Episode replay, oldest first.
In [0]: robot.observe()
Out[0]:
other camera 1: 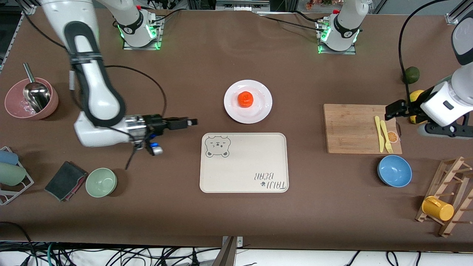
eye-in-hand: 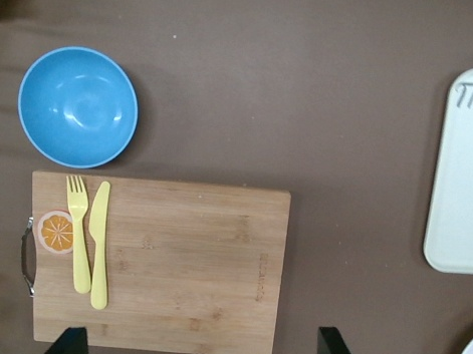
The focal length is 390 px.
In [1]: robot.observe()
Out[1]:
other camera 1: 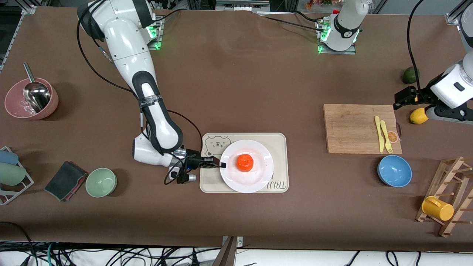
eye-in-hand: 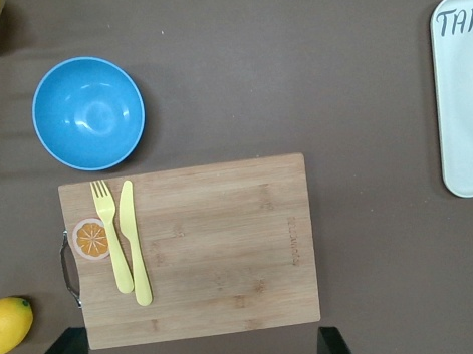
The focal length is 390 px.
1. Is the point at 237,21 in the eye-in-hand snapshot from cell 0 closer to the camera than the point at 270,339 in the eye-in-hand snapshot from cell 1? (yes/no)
yes
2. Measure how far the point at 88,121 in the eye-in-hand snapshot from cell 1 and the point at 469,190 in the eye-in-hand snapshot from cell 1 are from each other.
52.0 cm
